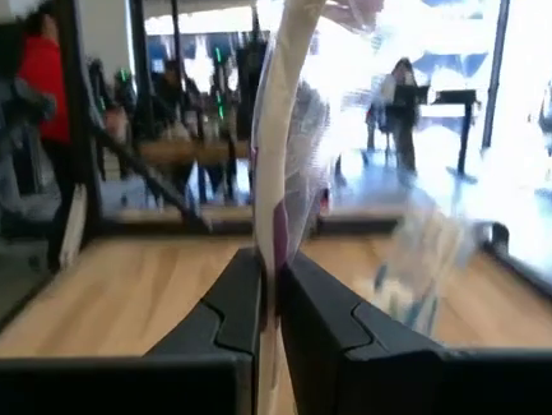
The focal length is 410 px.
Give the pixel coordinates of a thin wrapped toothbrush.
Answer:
(288, 115)

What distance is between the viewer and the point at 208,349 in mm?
59

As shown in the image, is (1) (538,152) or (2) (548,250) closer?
(2) (548,250)

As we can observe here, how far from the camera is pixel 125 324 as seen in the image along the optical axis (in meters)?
0.523

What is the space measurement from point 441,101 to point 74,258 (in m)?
3.898

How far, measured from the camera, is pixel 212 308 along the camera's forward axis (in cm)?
7.1

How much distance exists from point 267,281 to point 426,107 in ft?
13.734

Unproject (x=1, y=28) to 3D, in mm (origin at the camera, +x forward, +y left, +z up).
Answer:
(2904, 2075, 1355)

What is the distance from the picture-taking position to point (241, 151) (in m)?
1.747

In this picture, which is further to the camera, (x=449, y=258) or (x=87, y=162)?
(x=87, y=162)

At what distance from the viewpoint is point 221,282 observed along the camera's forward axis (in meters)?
0.083

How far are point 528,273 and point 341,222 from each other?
311mm

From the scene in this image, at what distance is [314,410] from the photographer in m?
0.076

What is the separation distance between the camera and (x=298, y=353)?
0.084m

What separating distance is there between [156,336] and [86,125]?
0.423m

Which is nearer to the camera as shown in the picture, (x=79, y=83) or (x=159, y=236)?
(x=79, y=83)

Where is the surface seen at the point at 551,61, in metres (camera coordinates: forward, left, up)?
(3.930, -2.472, 1.313)

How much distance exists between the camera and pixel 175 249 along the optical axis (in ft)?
2.449
